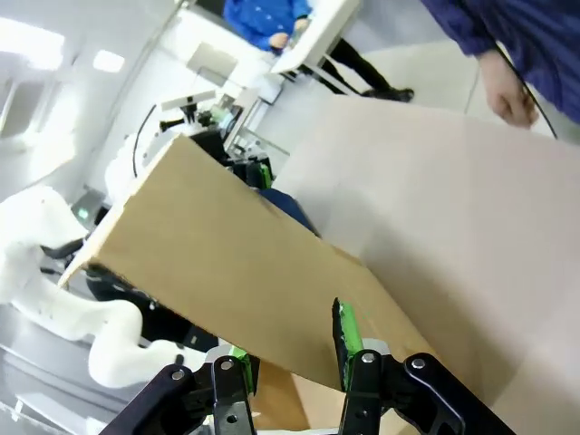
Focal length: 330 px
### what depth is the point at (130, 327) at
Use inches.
about 28.3 inches

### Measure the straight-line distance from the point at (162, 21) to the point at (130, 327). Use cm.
about 540.0 centimeters

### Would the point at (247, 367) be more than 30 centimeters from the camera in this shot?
no

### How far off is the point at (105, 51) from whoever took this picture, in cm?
about 309.5 centimeters

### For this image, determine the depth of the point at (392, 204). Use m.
about 0.411 meters

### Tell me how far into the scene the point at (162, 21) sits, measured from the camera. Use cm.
about 438.4 centimeters

